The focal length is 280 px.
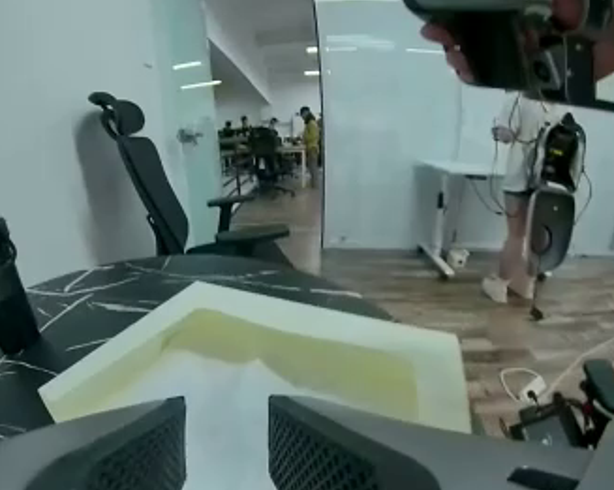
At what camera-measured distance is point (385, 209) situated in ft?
7.441

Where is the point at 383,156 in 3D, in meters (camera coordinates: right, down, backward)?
(0.589, -0.656, -2.166)

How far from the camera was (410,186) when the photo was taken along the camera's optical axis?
7.242 ft

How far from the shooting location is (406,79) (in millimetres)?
2006

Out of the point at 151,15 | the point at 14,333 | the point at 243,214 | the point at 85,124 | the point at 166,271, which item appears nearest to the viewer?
the point at 14,333

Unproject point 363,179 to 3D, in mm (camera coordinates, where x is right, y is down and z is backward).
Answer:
(436, -497, -2216)

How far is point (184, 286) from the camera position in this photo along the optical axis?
18.98 inches

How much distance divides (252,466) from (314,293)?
11.63 inches

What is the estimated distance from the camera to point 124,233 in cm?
108.2

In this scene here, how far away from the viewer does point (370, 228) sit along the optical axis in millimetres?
2315

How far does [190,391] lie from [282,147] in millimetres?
4237

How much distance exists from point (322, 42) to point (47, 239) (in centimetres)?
218.6

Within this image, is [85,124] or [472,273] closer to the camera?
[85,124]

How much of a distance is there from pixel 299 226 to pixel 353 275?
105.9 centimetres

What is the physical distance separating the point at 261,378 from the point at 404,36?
2.453 m

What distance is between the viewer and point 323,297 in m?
0.460

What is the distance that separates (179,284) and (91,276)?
0.240 metres

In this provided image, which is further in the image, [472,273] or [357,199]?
[357,199]

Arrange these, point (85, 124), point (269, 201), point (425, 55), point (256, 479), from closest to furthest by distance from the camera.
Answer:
point (256, 479)
point (85, 124)
point (425, 55)
point (269, 201)

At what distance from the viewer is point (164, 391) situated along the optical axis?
248 millimetres

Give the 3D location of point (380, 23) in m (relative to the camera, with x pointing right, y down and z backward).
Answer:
(0.619, -1.599, -1.875)

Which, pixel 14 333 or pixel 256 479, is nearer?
pixel 256 479

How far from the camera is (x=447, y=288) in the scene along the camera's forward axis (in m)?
1.798
